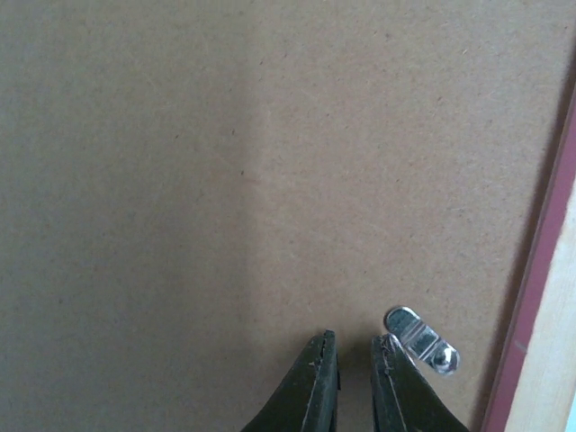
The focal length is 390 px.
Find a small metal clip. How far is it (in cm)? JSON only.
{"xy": [416, 335], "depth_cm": 9.8}
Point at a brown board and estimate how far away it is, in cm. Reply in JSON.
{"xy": [256, 166], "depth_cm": 9.5}
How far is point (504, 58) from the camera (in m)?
0.096
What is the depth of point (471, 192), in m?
0.098
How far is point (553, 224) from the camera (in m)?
0.097
